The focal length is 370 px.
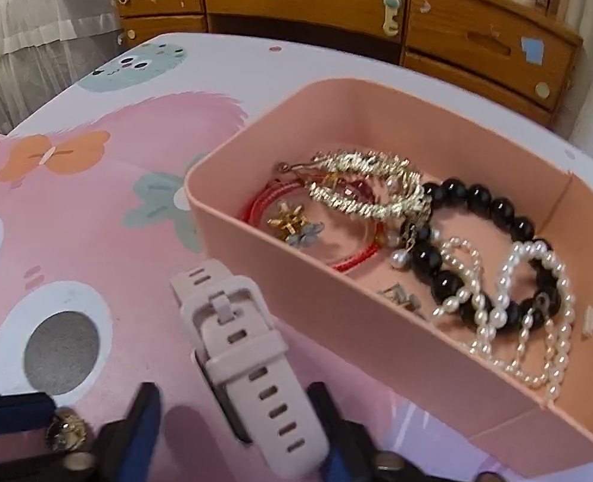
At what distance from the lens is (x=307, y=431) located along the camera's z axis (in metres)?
0.078

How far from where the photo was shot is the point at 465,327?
139mm

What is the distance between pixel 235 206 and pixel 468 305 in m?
0.109

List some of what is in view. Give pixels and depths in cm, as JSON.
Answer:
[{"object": "tray", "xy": [350, 315], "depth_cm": 11.1}, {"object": "brooch", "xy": [67, 429], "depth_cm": 10.5}]

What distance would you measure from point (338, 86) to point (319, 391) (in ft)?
0.511

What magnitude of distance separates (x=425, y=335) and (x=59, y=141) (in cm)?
28.0

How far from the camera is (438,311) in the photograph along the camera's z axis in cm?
13.7

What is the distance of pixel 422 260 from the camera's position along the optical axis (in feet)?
0.496

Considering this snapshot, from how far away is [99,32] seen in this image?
3.079ft

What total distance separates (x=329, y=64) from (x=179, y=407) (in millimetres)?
304

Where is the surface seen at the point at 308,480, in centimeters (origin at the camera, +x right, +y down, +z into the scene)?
(0.7, 8.0, 10.5)

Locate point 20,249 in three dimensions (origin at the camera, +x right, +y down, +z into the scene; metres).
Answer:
(-0.156, -0.001, 0.165)

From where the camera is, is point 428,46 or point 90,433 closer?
point 90,433

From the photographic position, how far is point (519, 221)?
17.0 centimetres

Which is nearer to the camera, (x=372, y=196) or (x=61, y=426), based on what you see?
(x=61, y=426)

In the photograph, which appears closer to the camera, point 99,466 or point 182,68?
point 99,466

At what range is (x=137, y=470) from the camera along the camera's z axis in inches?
2.92

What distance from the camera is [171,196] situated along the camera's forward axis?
19.0 centimetres
